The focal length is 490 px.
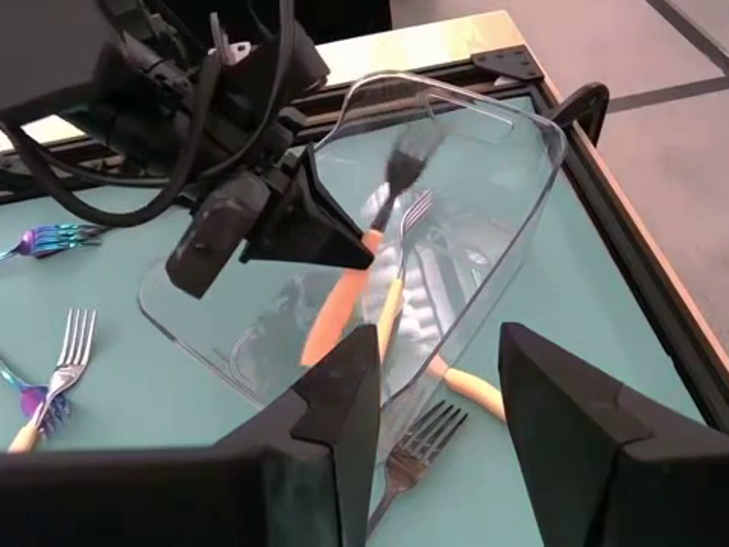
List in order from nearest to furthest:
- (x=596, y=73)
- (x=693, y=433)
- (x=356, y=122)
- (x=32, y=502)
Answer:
(x=32, y=502) → (x=693, y=433) → (x=356, y=122) → (x=596, y=73)

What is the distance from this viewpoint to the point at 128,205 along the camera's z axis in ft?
1.61

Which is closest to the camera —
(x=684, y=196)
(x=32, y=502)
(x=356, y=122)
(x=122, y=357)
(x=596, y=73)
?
(x=32, y=502)

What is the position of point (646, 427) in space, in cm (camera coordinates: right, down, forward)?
(3.6, 2.0, 6.1)

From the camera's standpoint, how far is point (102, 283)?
0.44m

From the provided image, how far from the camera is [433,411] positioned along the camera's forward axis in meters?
0.33

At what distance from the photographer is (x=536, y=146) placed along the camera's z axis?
17.93 inches

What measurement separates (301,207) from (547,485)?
219 mm

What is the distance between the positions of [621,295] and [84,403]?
1.335 feet

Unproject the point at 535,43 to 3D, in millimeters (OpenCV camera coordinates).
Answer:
(730, -980, 2056)

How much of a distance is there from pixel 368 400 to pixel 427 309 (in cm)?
29.3

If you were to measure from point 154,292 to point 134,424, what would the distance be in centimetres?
11.5

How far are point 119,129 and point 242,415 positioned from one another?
0.657ft

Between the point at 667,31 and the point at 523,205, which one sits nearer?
the point at 523,205

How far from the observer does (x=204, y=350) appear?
1.257 feet

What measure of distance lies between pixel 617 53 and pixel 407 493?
85.25 inches

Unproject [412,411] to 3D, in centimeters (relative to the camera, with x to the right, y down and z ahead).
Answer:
(3.2, 9.1, 32.6)

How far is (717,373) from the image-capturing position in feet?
0.98

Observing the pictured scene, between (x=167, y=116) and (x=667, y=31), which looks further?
(x=667, y=31)

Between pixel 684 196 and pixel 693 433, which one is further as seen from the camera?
pixel 684 196

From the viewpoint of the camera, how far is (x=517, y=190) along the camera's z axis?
429 millimetres

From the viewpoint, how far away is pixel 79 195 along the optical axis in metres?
0.51

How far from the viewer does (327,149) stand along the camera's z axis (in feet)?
1.61
